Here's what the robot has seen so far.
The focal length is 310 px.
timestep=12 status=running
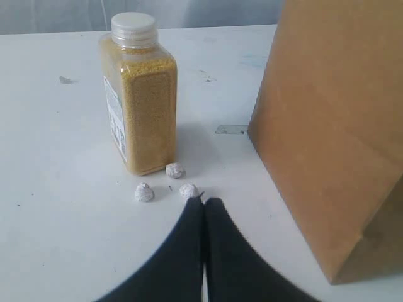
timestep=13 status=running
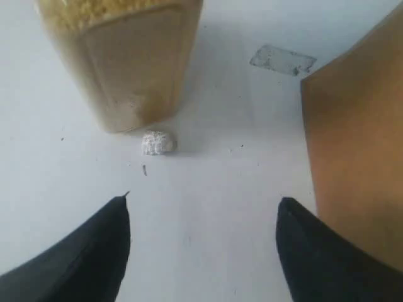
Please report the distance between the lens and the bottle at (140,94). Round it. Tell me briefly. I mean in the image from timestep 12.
Relative to the camera, the bottle at (140,94) sits at a depth of 11 inches.
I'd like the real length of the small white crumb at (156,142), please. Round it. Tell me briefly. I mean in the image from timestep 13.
Tip to tip, the small white crumb at (156,142) measures about 1 inch.
